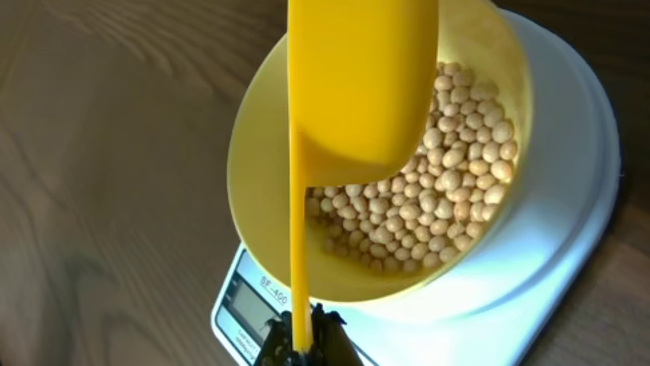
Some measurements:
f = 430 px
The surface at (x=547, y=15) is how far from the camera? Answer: around 0.211 m
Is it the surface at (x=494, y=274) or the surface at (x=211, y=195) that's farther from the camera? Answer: the surface at (x=211, y=195)
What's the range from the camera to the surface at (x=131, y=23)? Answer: around 0.471 m
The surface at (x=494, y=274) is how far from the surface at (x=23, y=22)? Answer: around 0.859 m
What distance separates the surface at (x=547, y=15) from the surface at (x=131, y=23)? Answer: around 0.423 m
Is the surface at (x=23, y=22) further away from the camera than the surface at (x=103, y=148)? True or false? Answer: true
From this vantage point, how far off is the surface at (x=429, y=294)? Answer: around 0.171 m
